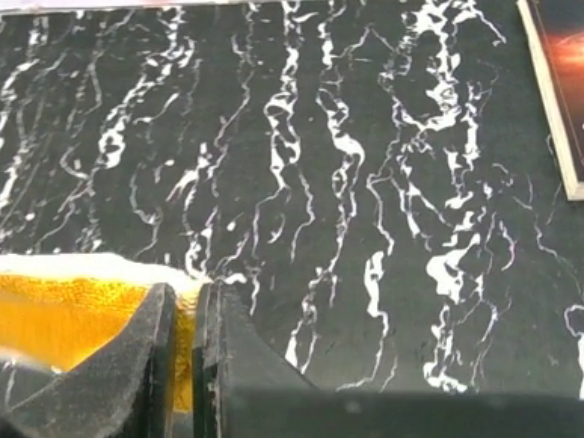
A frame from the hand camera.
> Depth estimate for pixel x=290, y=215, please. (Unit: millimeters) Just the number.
542
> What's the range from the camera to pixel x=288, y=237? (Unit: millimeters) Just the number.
532
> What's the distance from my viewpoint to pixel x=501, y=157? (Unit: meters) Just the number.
0.543
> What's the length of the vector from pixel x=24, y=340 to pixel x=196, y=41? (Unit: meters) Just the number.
0.535
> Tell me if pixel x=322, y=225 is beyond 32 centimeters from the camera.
Yes.
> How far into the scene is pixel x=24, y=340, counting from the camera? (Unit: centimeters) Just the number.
15.8
